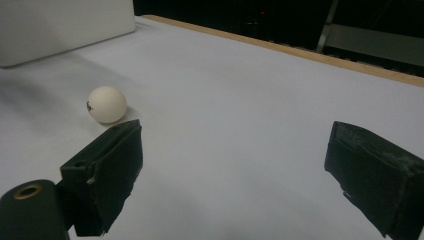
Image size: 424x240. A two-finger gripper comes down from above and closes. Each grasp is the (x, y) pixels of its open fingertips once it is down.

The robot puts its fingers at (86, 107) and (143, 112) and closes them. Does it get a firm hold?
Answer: Yes

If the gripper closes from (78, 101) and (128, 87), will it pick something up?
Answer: No

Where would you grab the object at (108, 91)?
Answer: [[80, 123], [138, 107]]

